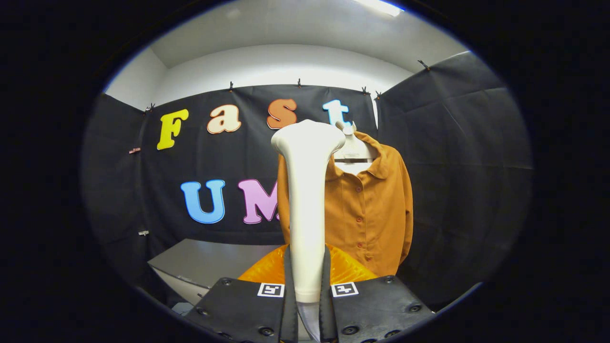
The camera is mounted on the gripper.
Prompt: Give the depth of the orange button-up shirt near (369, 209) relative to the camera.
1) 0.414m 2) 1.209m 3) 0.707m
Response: 1)

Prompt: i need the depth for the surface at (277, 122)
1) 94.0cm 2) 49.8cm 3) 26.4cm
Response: 1)

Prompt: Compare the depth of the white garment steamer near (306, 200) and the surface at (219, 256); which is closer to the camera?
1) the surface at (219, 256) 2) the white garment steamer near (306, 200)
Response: 2)

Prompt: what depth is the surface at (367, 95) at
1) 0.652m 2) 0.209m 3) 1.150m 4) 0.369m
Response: 3)

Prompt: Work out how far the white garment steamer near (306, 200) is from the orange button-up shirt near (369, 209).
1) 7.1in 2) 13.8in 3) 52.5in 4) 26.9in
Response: 2)

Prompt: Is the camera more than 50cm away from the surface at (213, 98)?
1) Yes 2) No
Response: 1)

